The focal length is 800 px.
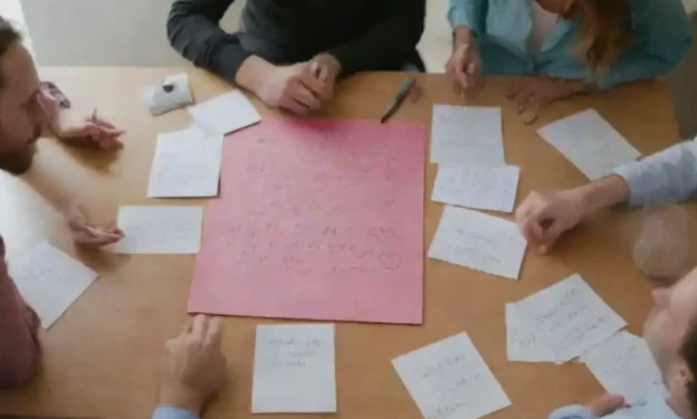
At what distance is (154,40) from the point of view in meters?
2.50

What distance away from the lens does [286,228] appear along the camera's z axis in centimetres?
131

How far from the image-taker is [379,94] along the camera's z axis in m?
1.55

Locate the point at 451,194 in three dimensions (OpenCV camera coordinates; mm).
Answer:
(175, -25, 1364)

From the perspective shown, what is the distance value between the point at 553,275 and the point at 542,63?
597 mm

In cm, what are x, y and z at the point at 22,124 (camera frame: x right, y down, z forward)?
(-51, -13, 126)

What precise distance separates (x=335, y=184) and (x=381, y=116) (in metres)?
0.20

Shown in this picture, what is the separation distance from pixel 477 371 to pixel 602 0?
771mm

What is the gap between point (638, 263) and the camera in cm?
125

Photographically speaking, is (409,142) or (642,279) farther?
(409,142)

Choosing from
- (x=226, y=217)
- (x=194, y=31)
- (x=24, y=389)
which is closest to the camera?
(x=24, y=389)

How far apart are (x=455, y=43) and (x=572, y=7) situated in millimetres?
244

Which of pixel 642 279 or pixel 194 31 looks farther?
pixel 194 31

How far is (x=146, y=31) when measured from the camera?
2.48 m

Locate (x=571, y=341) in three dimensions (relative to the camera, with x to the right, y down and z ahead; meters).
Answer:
(0.32, 0.19, 1.16)

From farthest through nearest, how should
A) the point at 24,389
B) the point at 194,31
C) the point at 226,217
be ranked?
the point at 194,31 > the point at 226,217 > the point at 24,389

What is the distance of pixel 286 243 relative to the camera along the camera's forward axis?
4.23 feet

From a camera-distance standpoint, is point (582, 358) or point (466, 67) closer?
point (582, 358)

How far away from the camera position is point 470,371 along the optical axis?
113cm

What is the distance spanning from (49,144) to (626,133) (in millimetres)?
1053

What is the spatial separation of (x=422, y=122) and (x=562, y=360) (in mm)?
541

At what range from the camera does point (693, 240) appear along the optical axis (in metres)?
1.28

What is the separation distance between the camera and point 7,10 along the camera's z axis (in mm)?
2826
